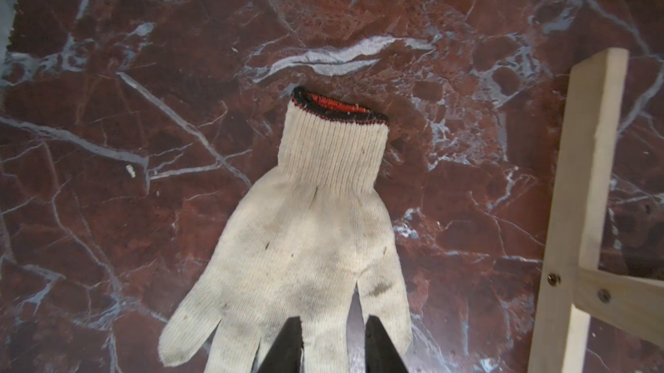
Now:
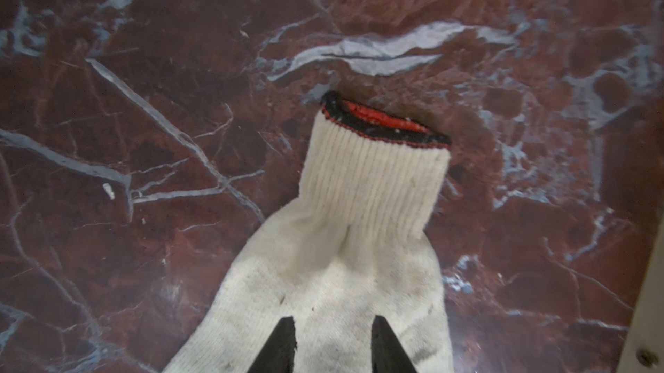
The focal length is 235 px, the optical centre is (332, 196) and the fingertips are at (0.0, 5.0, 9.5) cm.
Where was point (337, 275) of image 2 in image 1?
[310, 227]
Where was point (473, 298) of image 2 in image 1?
[418, 242]
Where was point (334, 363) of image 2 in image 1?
[310, 299]
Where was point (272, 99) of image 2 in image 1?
[257, 96]
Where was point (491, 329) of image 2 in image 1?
[436, 268]
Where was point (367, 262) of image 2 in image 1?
[332, 213]
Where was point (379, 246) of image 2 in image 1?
[340, 200]
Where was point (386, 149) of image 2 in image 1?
[342, 127]
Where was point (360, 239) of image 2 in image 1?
[326, 196]
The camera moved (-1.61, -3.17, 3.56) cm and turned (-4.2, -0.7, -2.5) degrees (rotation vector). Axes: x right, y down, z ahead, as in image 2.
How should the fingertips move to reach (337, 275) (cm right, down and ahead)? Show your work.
Same point in image 1: (310, 227)
Lens distortion: small
With the camera's turn undone = (310, 227) rotated by (4.2, 0.7, 2.5) degrees = (312, 209)
Disparity in y = 209 − 275 = -66 px
Pixels from centre = 209 − 196 = 13 px
Depth = (focal length × move down − pixels from centre × move ahead) / disparity = (235 × (-3.17) − 13 × 3.56) / (-66) = (-744.95 − 46.28) / (-66) = -791.23 / (-66) = 12.0 cm
Right of the camera ≈ 0.3 cm
Down from the camera ≈ 3.8 cm
Offset = (right, down, depth) − fingertips = (0.3, 3.8, 12.0) − (0.0, 5.0, 9.5) = (0.3, -1.2, 2.5) cm
Would the fingertips close on that exact spot? no
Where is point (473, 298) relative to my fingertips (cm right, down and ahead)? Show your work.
Same point in image 1: (418, 242)
Lens distortion: small
With the camera's turn undone = (418, 242) rotated by (4.2, 0.7, 2.5) degrees = (419, 228)
Disparity in y = 228 − 298 = -70 px
Pixels from centre = 228 − 196 = 32 px
Depth = (focal length × move down − pixels from centre × move ahead) / disparity = (235 × (-3.17) − 32 × 3.56) / (-70) = (-744.95 − 113.92) / (-70) = -858.87 / (-70) = 12.3 cm
Right of the camera ≈ 7.4 cm
Down from the camera ≈ 5.0 cm
Offset = (right, down, depth) − fingertips = (7.4, 5.0, 12.3) − (0.0, 5.0, 9.5) = (7.4, 0.0, 2.8) cm
Would the fingertips close on that exact spot? no
